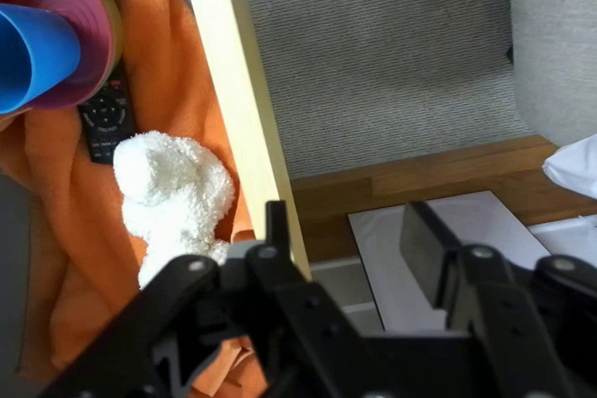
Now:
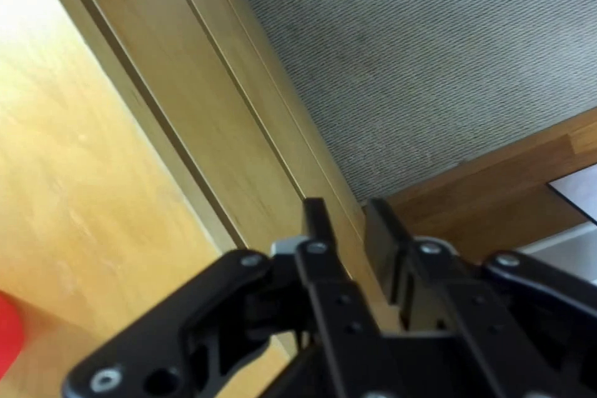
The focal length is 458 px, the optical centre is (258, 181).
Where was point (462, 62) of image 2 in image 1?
[298, 93]
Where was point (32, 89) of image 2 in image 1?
out of view
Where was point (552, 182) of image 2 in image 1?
[350, 215]
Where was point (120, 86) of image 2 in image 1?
out of view
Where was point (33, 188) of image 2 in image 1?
out of view
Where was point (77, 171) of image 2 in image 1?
out of view
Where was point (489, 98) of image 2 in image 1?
[315, 130]
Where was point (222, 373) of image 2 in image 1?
on the gripper
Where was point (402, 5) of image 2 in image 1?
[256, 25]
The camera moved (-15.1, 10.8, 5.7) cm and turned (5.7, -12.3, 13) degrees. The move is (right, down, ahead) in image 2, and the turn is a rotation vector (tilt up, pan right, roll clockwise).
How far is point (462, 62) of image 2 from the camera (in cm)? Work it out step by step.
Match in image 1: (298, 93)
Lens distortion: small
Corrected for the turn = (298, 93) rotated by (-5.7, 12.3, -13) degrees = (382, 119)
Shift in x = 382 − 462 = -80 px
Pixels from centre = 382 − 258 = 124 px
Depth = (focal length × move right − pixels from centre × move ahead) / shift = (458 × (-15.1) − 124 × 5.7) / (-80) = (-6915.8 − 706.8) / (-80) = -7622.6 / (-80) = 95.3 cm
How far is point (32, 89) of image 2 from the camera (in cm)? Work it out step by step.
Match in image 1: out of view, so can't triangulate
Estimated depth ≈ 24.1 cm
